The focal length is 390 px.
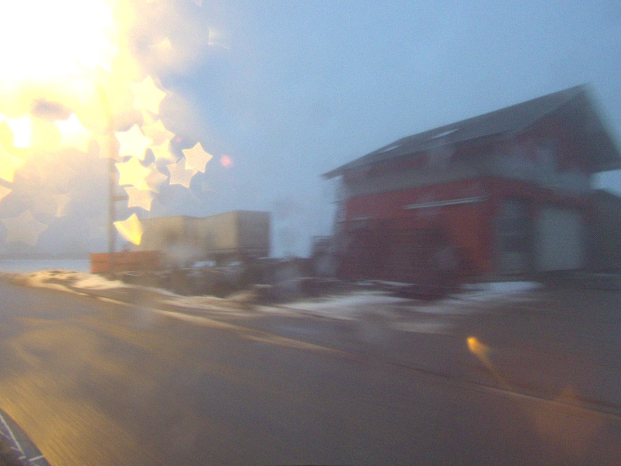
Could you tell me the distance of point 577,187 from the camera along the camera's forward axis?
1762 cm

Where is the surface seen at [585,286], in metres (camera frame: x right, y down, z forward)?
(8.11, 1.54, 11.41)

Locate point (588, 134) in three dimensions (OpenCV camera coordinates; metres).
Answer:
(12.46, -4.28, 17.31)

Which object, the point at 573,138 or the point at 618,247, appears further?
the point at 618,247

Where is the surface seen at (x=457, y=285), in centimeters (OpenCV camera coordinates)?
(371, 129, 982)

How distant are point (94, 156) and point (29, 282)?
13.3m

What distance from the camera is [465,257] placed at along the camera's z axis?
10726 mm

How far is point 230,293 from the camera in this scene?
15.7m

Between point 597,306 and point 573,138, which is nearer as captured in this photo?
point 597,306

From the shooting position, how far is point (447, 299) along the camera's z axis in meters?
8.98

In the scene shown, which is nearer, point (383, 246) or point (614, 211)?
point (383, 246)

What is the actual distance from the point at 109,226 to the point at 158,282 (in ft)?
8.13

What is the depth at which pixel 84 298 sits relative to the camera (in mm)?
9915

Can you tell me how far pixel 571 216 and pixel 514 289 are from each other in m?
9.89

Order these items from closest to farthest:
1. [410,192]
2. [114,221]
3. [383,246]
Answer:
[383,246], [114,221], [410,192]

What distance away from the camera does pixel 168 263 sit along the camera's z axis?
15208mm

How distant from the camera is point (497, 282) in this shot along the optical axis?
11.5 metres

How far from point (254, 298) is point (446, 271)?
897cm

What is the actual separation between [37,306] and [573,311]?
11043 millimetres

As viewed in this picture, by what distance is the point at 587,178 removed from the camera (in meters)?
18.2

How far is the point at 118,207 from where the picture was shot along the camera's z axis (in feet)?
42.8

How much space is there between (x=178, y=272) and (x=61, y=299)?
18.2ft

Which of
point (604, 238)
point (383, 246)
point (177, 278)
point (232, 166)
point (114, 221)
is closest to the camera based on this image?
point (232, 166)
